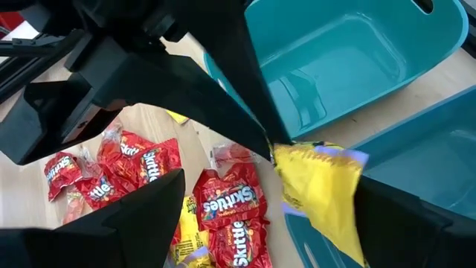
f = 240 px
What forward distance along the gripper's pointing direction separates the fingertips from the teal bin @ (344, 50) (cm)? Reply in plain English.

I'd say 20.6 cm.

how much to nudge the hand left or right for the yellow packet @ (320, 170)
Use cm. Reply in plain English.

About 2.1 cm to the right.

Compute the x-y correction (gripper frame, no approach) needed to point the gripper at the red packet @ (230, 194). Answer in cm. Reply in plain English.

The alignment correction needed for the red packet @ (230, 194) in the gripper's own frame is 2.0 cm to the left and 9.4 cm down.

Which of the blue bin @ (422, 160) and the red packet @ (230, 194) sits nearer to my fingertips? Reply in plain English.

The red packet is the closer one.

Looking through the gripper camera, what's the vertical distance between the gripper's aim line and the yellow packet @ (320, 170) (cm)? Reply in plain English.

Approximately 1.0 cm up.

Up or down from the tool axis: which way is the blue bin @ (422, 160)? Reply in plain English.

In the gripper's own frame, the vertical direction toward the blue bin @ (422, 160) is down.

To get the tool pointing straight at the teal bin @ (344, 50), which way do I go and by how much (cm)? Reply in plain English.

11.3 cm to the right and 5.1 cm up, then it's aligned.

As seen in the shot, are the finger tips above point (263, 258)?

Yes.

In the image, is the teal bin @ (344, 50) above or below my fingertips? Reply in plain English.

In the image, the teal bin @ (344, 50) is above the fingertips.

